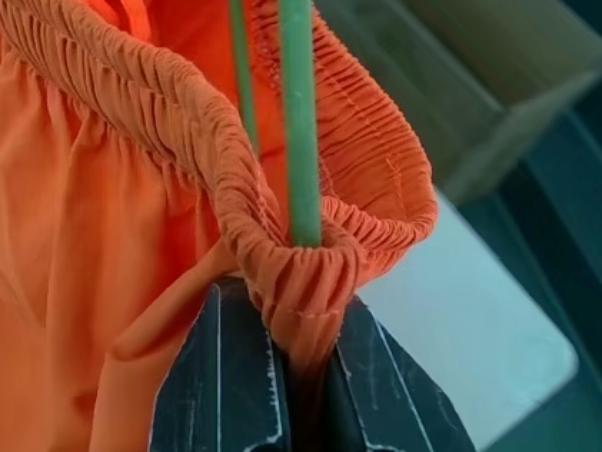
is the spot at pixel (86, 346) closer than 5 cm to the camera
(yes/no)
no
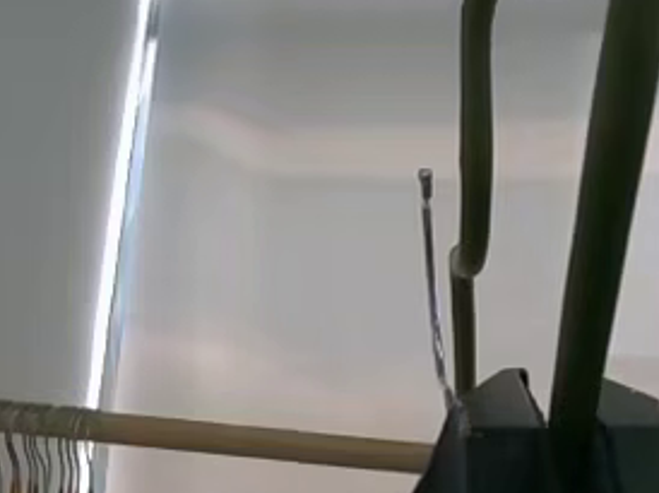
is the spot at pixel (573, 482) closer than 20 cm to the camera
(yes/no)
yes
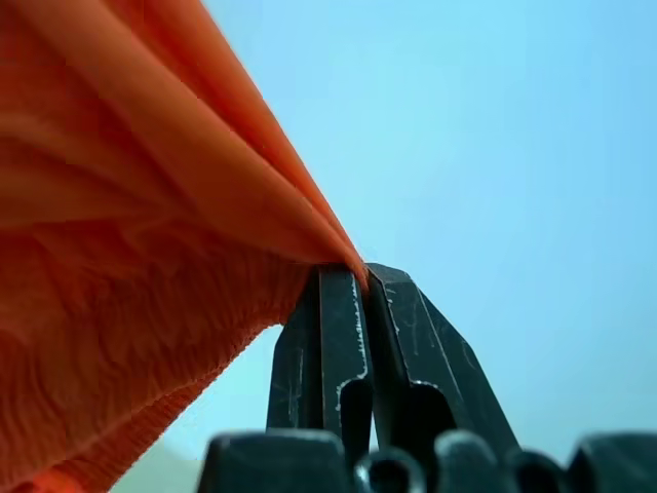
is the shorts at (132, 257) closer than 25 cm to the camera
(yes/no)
yes
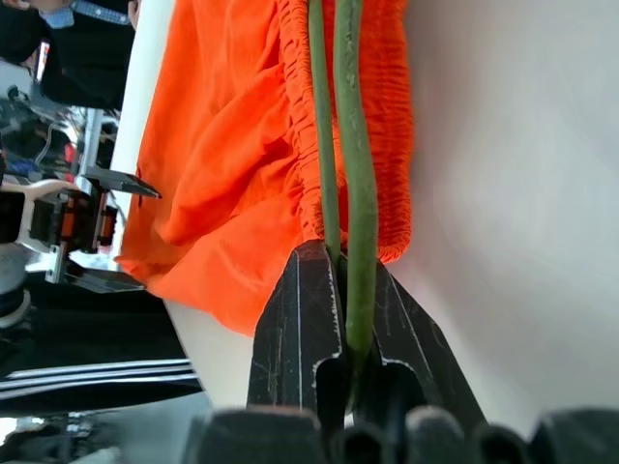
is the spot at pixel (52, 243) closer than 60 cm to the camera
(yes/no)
yes
